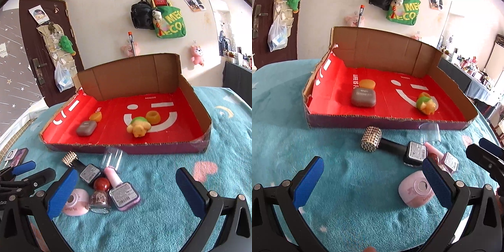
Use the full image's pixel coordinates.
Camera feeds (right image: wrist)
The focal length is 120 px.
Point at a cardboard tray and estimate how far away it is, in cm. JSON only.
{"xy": [383, 121], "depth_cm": 17.5}
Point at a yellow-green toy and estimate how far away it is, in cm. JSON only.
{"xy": [426, 104], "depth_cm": 23.8}
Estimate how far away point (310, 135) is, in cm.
17.0
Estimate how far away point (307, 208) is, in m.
0.10
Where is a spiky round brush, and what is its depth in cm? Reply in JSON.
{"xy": [371, 138], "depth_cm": 16.3}
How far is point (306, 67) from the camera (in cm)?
32.7
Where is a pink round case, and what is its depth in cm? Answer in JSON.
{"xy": [416, 191], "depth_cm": 12.1}
